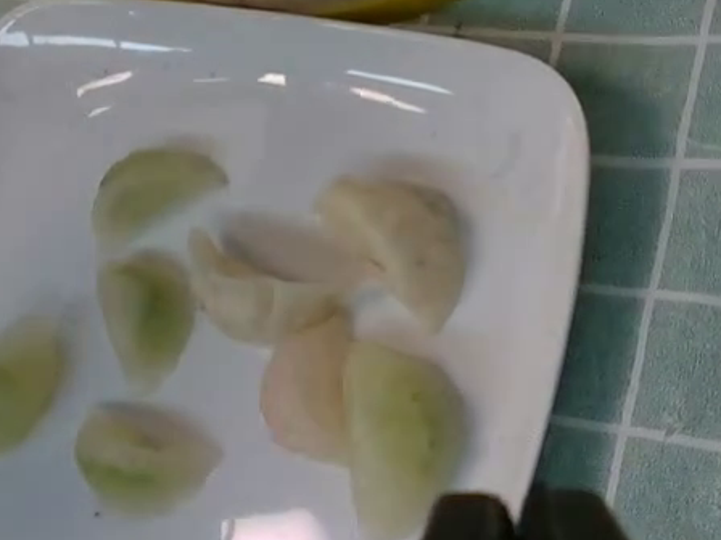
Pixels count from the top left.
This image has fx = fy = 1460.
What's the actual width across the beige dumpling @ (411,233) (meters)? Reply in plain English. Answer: Probably around 0.030 m.
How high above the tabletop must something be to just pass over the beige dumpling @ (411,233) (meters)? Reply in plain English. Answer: It reaches 0.017 m.
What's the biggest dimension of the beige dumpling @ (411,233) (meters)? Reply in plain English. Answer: around 0.049 m
